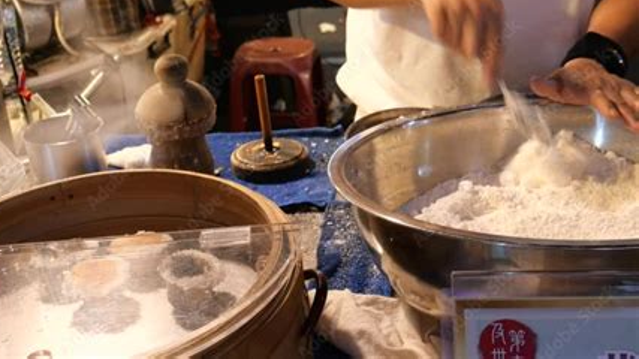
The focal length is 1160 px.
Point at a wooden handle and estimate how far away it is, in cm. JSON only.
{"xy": [264, 111], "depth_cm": 203.6}
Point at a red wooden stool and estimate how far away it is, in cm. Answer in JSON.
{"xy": [277, 65], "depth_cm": 372.9}
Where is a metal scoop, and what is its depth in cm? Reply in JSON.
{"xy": [526, 115], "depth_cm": 169.0}
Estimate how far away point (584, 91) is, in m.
1.711
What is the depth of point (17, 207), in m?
1.679
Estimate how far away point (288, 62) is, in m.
3.717
